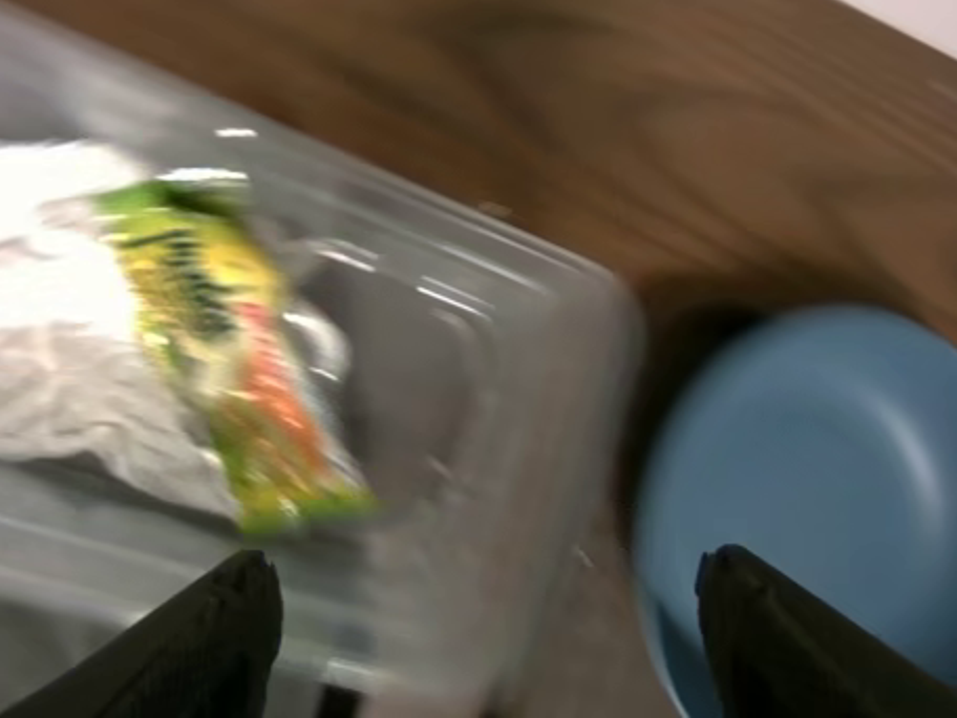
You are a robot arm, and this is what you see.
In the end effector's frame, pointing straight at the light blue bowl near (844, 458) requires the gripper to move down.
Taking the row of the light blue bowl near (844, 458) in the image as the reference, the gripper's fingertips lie below it.
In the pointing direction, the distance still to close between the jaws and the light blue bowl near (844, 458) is 0.207 m.
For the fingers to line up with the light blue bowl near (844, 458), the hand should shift 0.179 m right.
